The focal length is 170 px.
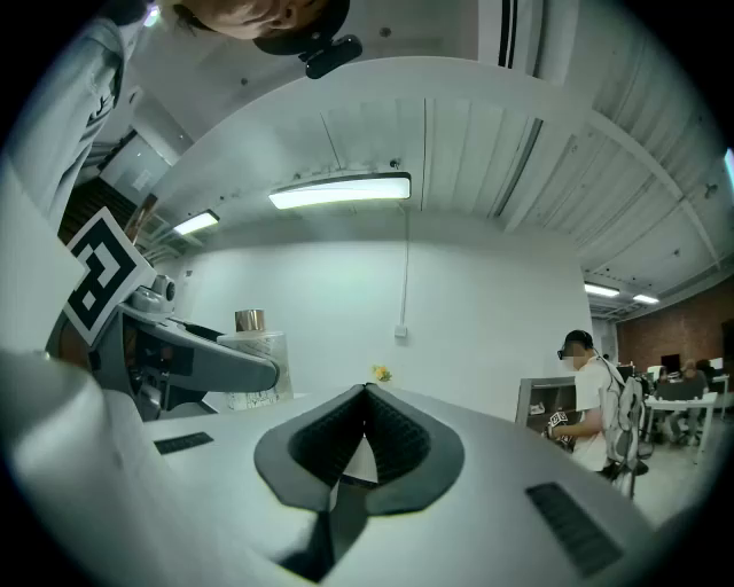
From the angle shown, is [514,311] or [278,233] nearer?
[514,311]

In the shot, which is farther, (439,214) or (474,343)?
(439,214)

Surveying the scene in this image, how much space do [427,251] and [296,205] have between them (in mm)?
1219

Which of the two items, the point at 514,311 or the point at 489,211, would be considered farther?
the point at 489,211

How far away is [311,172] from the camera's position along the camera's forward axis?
4.438ft

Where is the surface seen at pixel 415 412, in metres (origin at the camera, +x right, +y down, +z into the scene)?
(0.023, 0.057, 0.072)

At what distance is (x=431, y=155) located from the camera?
42.03 inches

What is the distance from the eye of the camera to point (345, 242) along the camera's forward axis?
1.693 metres

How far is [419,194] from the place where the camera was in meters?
1.451

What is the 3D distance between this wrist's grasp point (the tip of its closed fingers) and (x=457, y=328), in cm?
133.3

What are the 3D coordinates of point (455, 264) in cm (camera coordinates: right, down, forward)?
(76.1, -25.1, 138.7)

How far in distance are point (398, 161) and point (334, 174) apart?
1.901 ft

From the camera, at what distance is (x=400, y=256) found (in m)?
1.515

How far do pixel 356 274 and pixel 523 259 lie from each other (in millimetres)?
1570

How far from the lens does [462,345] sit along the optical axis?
117.7cm

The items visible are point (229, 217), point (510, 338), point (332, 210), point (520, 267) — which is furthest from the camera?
point (229, 217)

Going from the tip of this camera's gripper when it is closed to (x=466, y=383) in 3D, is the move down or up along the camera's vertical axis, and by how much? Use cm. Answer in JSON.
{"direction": "down", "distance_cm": 60.7}

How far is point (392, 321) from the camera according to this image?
1348 mm

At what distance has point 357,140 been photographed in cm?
103.8

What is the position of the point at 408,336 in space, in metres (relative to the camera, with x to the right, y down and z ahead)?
(0.317, 0.331, 1.286)

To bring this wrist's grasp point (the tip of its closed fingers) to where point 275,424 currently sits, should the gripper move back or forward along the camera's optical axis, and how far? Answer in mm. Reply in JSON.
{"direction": "back", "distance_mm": 49}

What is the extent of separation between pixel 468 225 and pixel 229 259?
118.21 inches

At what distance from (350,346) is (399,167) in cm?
151.5

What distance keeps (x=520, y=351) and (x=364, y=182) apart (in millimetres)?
1716

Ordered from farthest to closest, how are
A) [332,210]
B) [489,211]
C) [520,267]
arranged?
[332,210]
[489,211]
[520,267]

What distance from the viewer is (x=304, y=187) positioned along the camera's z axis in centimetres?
115.7

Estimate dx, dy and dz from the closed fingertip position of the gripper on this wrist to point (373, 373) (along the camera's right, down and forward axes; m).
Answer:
(0.049, 0.521, 1.071)
